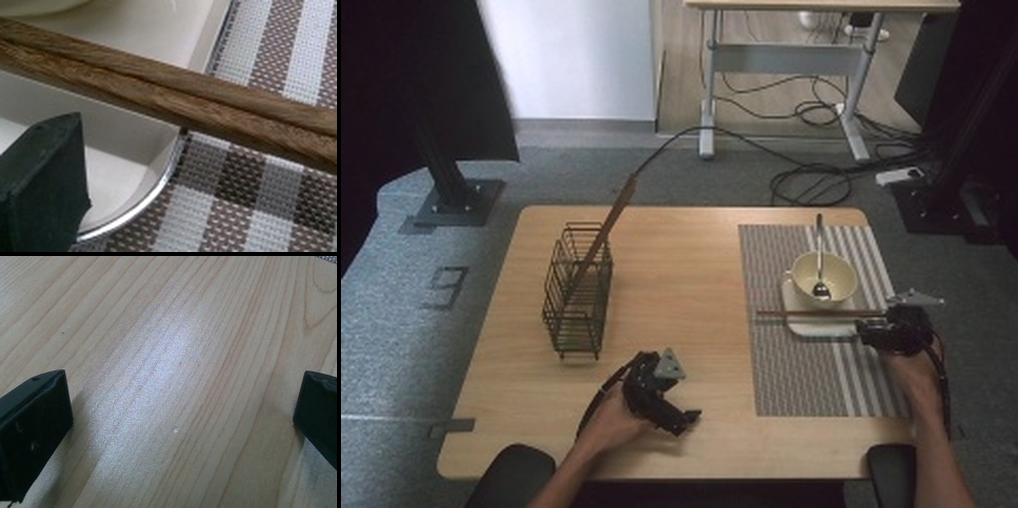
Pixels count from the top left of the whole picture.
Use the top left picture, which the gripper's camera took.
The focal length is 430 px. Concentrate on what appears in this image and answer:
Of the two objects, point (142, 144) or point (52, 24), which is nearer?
point (142, 144)

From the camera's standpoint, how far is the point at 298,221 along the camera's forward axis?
0.115 m

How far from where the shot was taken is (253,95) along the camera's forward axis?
9.9 centimetres

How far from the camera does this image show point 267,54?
14.3 centimetres

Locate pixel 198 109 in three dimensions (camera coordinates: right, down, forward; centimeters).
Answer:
(0.7, -0.4, 10.3)

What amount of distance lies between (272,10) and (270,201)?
0.073 m

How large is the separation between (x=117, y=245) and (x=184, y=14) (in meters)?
0.081

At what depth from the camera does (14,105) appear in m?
0.129

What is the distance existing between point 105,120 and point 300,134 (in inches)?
2.25

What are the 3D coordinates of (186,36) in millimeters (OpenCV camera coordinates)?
(6, -30, 144)

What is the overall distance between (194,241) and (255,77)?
0.186 feet

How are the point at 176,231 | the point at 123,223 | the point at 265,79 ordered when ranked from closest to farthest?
the point at 123,223, the point at 176,231, the point at 265,79

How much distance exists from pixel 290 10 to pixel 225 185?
74mm

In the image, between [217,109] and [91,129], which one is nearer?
[217,109]

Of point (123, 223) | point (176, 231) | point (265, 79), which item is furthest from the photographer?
point (265, 79)

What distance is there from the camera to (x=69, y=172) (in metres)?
0.082

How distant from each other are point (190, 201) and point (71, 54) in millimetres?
49

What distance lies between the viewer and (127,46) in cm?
14.1

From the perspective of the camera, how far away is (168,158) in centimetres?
10.5

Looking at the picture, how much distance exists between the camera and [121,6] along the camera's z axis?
0.490 feet

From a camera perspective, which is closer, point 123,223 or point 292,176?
point 123,223

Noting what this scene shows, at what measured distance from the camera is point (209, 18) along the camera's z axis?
14.5cm

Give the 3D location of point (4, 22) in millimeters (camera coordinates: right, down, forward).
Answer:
(-43, -27, 115)
